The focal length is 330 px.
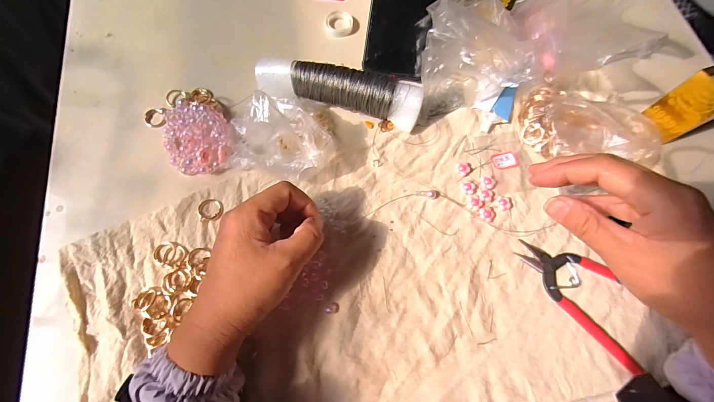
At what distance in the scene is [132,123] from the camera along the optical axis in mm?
368

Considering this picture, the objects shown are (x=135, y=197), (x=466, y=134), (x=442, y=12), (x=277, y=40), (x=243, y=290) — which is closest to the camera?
(x=243, y=290)

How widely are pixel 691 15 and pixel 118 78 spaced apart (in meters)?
1.168

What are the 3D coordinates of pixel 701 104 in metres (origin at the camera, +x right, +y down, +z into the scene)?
(0.339, -0.095, 0.330)

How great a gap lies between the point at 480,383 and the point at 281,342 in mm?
177

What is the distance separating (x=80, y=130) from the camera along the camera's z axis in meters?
0.363

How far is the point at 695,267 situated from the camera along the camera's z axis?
19.4 centimetres

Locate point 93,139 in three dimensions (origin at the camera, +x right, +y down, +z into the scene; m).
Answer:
(-0.282, -0.065, 0.358)

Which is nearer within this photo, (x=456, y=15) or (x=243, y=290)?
(x=243, y=290)

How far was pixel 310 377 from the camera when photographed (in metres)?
0.285

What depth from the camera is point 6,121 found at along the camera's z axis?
71.1cm

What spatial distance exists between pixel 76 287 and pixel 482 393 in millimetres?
371

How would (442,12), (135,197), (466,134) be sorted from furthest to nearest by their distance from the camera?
(466,134) > (135,197) > (442,12)

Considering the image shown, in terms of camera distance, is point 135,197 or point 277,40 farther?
point 277,40

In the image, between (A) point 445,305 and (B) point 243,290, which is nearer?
(B) point 243,290

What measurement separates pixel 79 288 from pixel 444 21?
0.399 meters

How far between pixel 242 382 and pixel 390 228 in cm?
18.5

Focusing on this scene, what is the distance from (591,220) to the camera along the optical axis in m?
0.232

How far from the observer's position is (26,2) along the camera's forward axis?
30.12 inches

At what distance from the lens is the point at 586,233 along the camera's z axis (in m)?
0.235

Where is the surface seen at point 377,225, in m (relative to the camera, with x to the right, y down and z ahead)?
(0.021, 0.024, 0.336)

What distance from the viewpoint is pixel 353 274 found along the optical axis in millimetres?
320

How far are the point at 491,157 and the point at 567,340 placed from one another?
0.191m
